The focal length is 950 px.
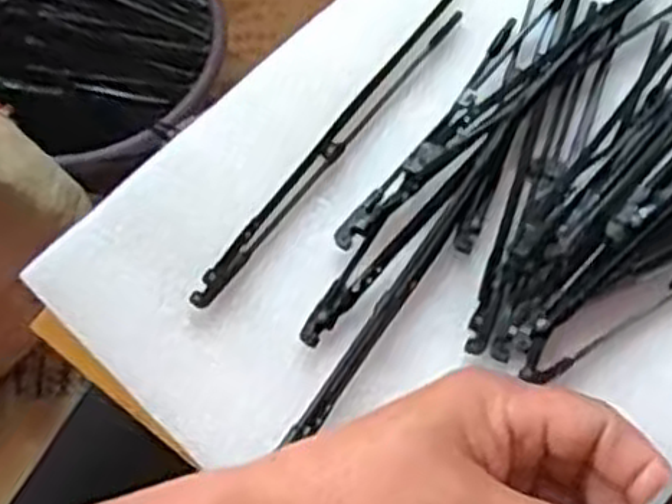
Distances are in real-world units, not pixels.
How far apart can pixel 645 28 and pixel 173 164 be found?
22.0 centimetres

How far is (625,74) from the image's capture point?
417 mm

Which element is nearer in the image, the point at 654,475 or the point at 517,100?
the point at 654,475

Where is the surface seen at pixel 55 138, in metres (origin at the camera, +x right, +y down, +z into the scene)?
(-0.265, -0.108, 0.905)

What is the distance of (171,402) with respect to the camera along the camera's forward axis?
14.65 inches

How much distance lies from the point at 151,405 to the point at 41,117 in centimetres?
59.1

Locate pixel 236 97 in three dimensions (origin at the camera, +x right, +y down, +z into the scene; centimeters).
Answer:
(-4.2, -6.7, 40.6)

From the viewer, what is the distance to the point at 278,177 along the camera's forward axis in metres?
0.395

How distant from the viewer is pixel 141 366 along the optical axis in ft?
1.232

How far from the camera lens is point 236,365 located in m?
0.376

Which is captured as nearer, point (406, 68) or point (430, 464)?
point (430, 464)

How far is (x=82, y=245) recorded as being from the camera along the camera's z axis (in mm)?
386

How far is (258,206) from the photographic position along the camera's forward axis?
0.392 metres

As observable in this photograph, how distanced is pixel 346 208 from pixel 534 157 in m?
0.084

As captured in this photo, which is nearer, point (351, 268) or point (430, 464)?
point (430, 464)

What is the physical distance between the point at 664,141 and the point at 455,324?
0.377ft

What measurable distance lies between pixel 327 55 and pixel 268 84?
0.029m

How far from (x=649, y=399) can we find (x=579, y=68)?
14.7 centimetres

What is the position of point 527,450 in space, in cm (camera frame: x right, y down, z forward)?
(6.1, 6.2, 30.4)

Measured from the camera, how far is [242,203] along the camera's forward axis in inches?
15.41

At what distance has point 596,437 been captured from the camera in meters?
0.303
